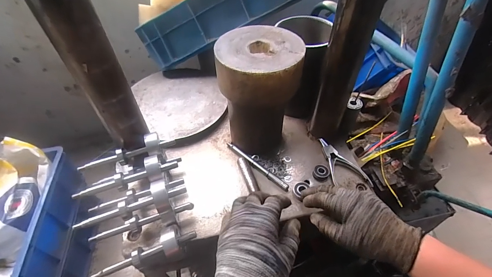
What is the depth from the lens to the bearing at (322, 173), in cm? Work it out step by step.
Edges: (312, 173), (329, 173)
Physical size across the view ≈ 3.5 cm
Size in the image = 329 - 312 = 17 px
Focal length ≈ 260 px
Distance = focal length * physical size / size in the image = 260 * 3.5 / 17 = 53.5 cm
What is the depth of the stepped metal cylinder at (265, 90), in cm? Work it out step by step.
Edges: (259, 25), (259, 154)
Physical size across the view ≈ 25.0 cm
Size in the image = 154 - 25 = 129 px
Distance = focal length * physical size / size in the image = 260 * 25.0 / 129 = 50.4 cm
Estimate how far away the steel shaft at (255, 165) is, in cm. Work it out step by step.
Edges: (226, 143), (288, 189)
Physical size across the view ≈ 15.6 cm
Size in the image = sqrt((288 - 226)^2 + (189 - 143)^2) = 77 px
Distance = focal length * physical size / size in the image = 260 * 15.6 / 77 = 52.7 cm
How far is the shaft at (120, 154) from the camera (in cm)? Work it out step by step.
Edges: (79, 169), (169, 140)
Physical size across the view ≈ 16.5 cm
Size in the image = sqrt((169 - 79)^2 + (169 - 140)^2) = 95 px
Distance = focal length * physical size / size in the image = 260 * 16.5 / 95 = 45.2 cm
